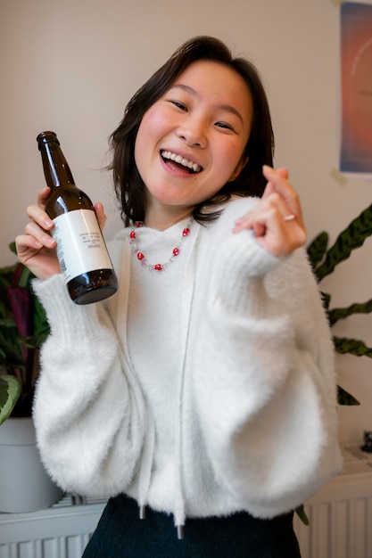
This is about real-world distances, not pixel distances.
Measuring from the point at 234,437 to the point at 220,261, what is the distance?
18 cm

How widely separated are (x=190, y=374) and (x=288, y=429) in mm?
147

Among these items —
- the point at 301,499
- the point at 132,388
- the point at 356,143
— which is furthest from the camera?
the point at 356,143

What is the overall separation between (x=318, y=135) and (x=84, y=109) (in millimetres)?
581

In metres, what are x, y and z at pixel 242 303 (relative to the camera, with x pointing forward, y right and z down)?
(0.49, 0.06, 0.02)

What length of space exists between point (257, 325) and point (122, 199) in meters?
0.46

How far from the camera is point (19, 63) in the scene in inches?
41.6

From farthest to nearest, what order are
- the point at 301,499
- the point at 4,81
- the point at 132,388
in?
the point at 4,81 > the point at 132,388 > the point at 301,499

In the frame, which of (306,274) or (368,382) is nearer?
(306,274)

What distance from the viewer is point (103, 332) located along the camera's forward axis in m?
0.66

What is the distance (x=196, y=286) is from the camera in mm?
667

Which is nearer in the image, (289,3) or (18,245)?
(18,245)

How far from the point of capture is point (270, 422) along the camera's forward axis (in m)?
0.54

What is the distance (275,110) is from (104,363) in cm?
84

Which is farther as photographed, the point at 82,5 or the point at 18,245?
the point at 82,5

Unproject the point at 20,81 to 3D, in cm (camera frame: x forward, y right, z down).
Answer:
(106, -36, -43)

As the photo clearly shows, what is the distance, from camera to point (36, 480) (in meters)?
0.96

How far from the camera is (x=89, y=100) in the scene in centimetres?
110

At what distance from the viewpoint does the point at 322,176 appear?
1244 millimetres

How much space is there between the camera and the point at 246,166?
80cm

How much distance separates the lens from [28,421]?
94 cm

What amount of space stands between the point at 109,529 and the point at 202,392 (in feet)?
1.14

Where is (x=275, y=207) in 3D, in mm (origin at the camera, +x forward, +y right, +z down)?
(474, 87, -70)
